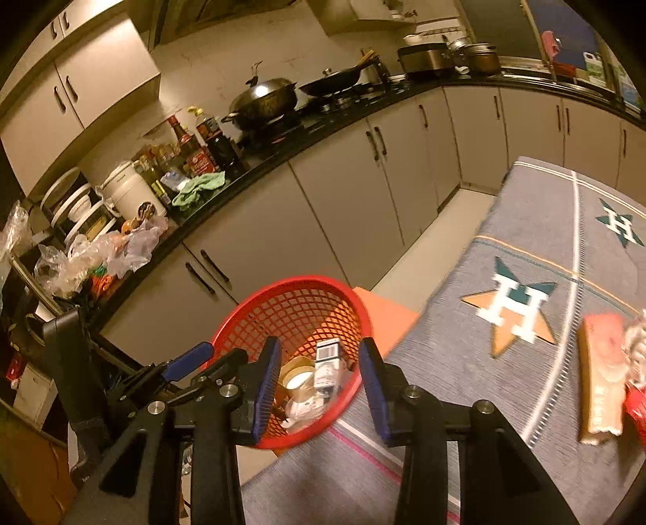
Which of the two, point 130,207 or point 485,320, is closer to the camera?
point 485,320

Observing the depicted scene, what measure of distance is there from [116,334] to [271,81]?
1.038 metres

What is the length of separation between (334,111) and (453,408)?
3.439 ft

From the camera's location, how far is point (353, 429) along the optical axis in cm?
16.4

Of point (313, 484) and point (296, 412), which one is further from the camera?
point (296, 412)

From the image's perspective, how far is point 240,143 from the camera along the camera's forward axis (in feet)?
3.149

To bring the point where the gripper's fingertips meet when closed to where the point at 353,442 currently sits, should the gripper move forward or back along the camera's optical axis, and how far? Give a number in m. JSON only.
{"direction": "forward", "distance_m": 0.027}

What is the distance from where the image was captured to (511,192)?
0.862 feet

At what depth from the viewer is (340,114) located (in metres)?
0.755

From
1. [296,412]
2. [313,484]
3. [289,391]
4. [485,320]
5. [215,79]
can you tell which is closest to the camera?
[313,484]

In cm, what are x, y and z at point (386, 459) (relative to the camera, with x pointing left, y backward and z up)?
(-4.9, -13.8, -12.9)

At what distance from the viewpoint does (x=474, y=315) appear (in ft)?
0.611

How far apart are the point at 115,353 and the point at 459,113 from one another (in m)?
1.961

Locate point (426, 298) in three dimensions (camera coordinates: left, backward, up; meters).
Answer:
(-0.490, -1.052, -0.089)

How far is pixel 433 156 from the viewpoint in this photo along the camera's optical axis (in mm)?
1124

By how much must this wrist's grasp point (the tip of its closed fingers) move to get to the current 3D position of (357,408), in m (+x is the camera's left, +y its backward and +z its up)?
(-0.029, -0.045, -0.066)

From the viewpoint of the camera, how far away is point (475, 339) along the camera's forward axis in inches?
6.77

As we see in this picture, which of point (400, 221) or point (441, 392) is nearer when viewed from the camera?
point (441, 392)

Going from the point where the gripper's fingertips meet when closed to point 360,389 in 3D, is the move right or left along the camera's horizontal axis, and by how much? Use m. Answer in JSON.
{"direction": "right", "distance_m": 0.033}

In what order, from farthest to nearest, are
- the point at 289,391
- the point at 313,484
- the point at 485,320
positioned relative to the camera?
1. the point at 289,391
2. the point at 485,320
3. the point at 313,484

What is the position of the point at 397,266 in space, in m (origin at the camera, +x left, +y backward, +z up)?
(-0.409, -1.240, 0.064)

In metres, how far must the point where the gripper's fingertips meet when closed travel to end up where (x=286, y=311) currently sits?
0.216

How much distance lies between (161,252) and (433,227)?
133.9 centimetres

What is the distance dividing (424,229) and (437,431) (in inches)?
55.59

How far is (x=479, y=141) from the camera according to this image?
1.074m

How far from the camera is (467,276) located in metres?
0.215

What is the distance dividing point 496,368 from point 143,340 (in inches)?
32.38
